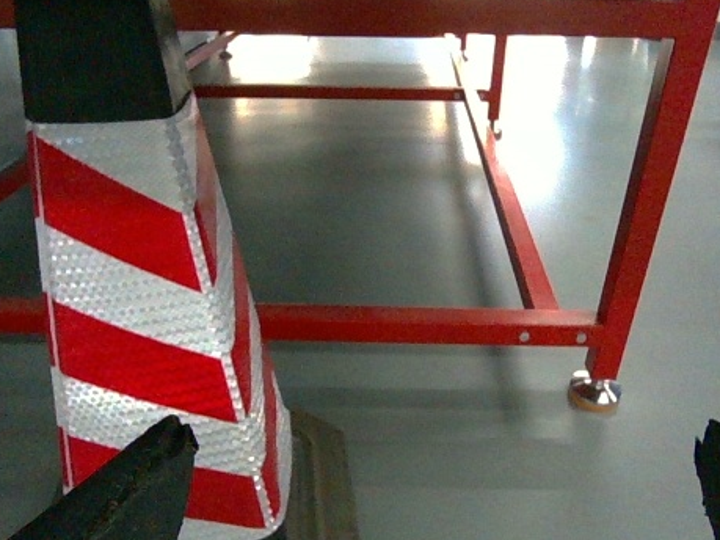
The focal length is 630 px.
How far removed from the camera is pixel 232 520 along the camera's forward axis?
0.60 metres

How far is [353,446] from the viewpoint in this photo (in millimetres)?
861

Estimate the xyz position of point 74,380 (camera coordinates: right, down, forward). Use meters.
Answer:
(-0.237, 0.093, 0.527)

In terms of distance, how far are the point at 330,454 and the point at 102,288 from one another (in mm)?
408

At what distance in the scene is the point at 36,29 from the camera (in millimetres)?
433

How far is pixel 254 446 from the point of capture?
1.909ft

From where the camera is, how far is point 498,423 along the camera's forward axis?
89.5cm

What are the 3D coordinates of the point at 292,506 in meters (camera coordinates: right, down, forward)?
(-0.075, 0.266, 0.695)

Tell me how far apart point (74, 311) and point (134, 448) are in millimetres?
457

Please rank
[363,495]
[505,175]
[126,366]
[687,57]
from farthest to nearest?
[505,175], [363,495], [687,57], [126,366]

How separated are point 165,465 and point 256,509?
1.816 feet

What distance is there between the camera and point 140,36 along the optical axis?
443 mm

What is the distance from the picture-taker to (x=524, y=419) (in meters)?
0.90

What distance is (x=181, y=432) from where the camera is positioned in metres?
0.10

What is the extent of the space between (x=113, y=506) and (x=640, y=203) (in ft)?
2.55

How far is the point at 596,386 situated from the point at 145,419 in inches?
25.58

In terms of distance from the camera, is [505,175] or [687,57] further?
[505,175]

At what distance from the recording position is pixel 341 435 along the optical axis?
0.83 metres

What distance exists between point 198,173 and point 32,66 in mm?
134

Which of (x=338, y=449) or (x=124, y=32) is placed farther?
(x=338, y=449)

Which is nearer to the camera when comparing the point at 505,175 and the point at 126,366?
the point at 126,366

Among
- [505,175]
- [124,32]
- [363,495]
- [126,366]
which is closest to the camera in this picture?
[124,32]

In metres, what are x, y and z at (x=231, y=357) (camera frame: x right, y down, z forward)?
(-0.111, 0.076, 0.544)
